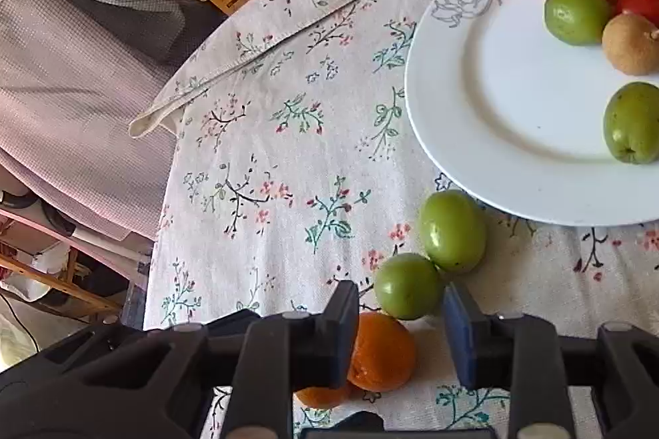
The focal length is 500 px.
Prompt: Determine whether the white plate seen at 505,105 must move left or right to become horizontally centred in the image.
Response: left

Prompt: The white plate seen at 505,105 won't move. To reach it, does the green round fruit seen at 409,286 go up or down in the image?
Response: up

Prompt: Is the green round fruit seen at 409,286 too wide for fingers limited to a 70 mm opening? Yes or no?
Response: no

